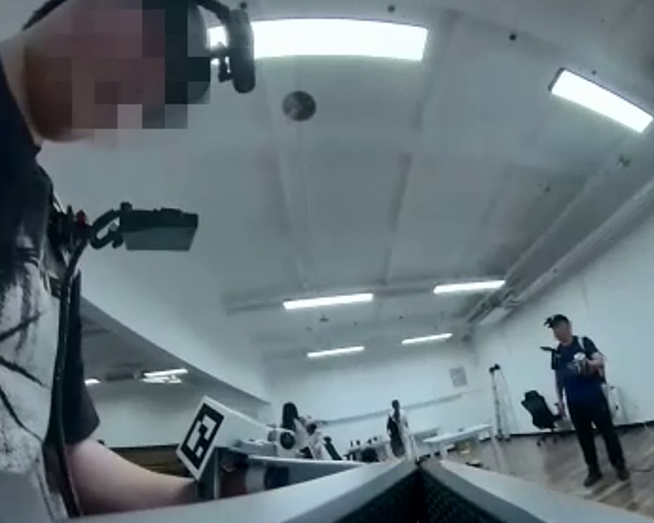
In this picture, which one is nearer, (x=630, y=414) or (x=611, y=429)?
(x=611, y=429)

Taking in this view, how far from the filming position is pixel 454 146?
9.854 feet

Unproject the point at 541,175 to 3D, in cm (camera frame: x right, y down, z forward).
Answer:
(274.1, -131.8, 317.8)

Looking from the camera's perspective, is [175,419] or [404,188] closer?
[404,188]

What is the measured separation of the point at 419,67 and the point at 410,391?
19.616 feet

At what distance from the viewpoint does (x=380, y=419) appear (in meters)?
5.715

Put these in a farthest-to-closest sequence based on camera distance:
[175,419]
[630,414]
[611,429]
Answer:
1. [175,419]
2. [630,414]
3. [611,429]

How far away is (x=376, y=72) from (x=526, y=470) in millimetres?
4818

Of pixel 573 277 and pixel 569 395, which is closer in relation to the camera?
pixel 569 395

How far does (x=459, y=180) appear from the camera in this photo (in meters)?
3.398

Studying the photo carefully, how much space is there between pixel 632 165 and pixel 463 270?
3289mm

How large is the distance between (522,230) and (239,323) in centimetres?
538.7

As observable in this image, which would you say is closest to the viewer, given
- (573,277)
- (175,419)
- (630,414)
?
(630,414)

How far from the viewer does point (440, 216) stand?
3.913 metres

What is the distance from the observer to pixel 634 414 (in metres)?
2.057

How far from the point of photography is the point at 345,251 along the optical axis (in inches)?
175.23

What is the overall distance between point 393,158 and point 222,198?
1.985 m

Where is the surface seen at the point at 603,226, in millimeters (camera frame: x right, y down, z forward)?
(3271, -631, 2510)

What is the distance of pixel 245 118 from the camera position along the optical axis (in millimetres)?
2796

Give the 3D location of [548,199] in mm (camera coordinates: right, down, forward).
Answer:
(3201, -1102, 3517)

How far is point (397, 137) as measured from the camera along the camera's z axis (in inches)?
117.19

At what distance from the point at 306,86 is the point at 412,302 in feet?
14.736

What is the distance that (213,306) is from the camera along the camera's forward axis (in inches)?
180.60
